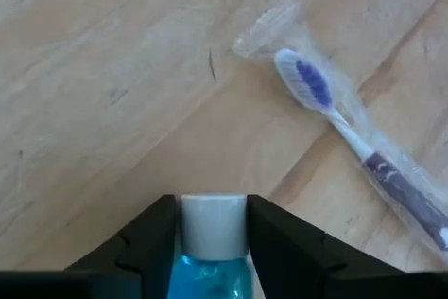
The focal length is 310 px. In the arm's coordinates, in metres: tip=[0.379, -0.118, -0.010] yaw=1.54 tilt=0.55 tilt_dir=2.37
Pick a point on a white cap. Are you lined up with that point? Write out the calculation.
White cap: at (214, 226)
Where the gripper would land: (207, 205)
Offset right in the picture ~ -0.007 m (measured parallel to the ground, though from here the point appears right of the landing spot)
Offset up in the picture ~ -0.003 m
Picture right, in the arm's axes = (cos(yaw), sin(yaw)) = (cos(1.54), sin(1.54)) = (0.031, 1.000)
Picture up, in the arm's axes = (-sin(yaw), cos(yaw)) = (-1.000, 0.031)
Move = offset right * picture right + offset up * picture up = -0.007 * (0.031, 1.000) + (-0.003) * (-1.000, 0.031) = (0.003, -0.007) m
Target = tip + move = (0.379, -0.118) + (0.003, -0.007) = (0.382, -0.125) m
Length of the move = sqrt(0.003**2 + (-0.007)**2) = 0.008 m
Lined up (within 0.02 m)? 0.008 < 0.02, so yes
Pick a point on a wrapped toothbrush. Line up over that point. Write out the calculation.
Wrapped toothbrush: at (375, 158)
Where the gripper would land: (207, 205)
Offset right in the picture ~ 0.075 m
Offset up in the picture ~ 0.017 m
Picture right, in the arm's axes = (cos(yaw), sin(yaw)) = (cos(1.54), sin(1.54)) = (0.031, 1.000)
Picture up, in the arm's axes = (-sin(yaw), cos(yaw)) = (-1.000, 0.031)
Move = offset right * picture right + offset up * picture up = 0.075 * (0.031, 1.000) + 0.017 * (-1.000, 0.031) = (-0.015, 0.076) m
Target = tip + move = (0.379, -0.118) + (-0.015, 0.076) = (0.364, -0.042) m
Length of the move = sqrt((-0.015)**2 + 0.076**2) = 0.077 m
Lined up before moving (within 0.02 m)? 0.077 >= 0.02, so no
